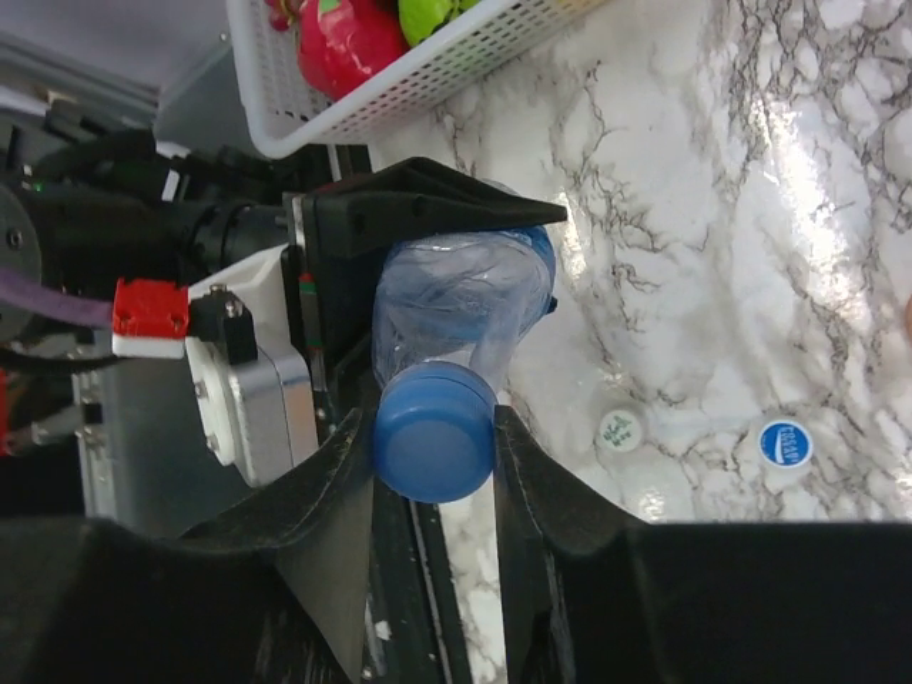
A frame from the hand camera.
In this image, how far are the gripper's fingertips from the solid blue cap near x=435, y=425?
It's 1.6 cm.
